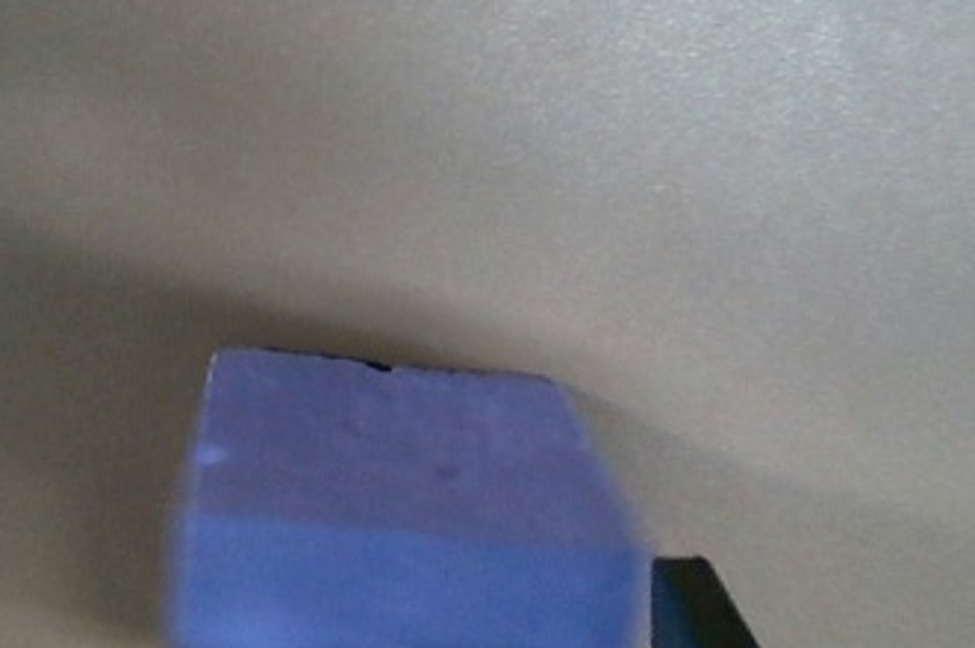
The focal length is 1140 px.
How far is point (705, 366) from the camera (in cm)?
19.3
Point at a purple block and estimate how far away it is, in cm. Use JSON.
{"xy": [416, 567], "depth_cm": 13.6}
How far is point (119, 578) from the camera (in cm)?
19.8
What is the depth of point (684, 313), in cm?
19.1
